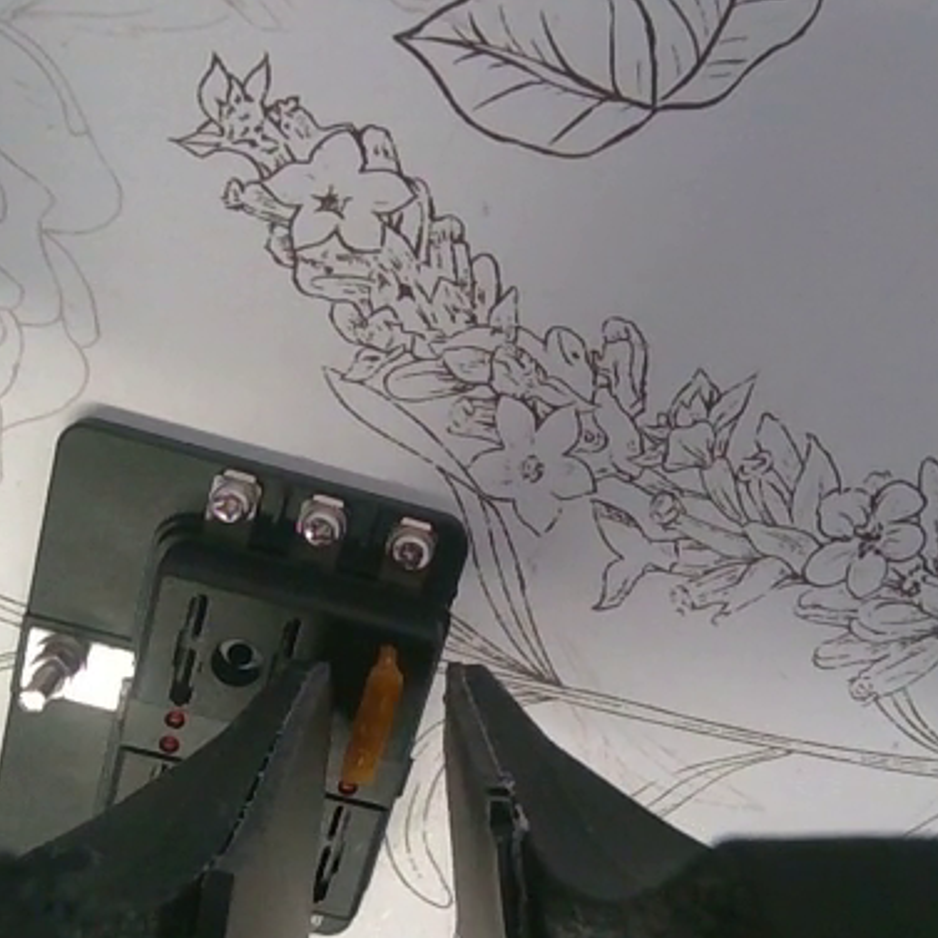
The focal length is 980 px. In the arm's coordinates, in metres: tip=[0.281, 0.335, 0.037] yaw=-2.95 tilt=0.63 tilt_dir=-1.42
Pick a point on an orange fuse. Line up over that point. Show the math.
Orange fuse: at (374, 715)
Going straight down, the gripper lands at: (364, 667)
Gap right in the image ≈ 0.002 m
Gap up in the image ≈ -0.007 m
Image right, in the arm's axes = (cos(yaw), sin(yaw)) = (cos(-2.95), sin(-2.95)) = (-0.982, -0.190)
Image up, in the arm's axes = (-sin(yaw), cos(yaw)) = (0.190, -0.982)
Move = gap right × image right + gap up × image up = 0.002 × (-0.982, -0.190) + (-0.007) × (0.190, -0.982) = (-0.003, 0.006) m
Goal = tip + move = (0.281, 0.335) + (-0.003, 0.006) = (0.278, 0.341) m
Length of the move = √((-0.003)² + 0.006²) = 0.007 m
Lined up to begin with (within 0.02 m)? 0.007 < 0.02, so yes
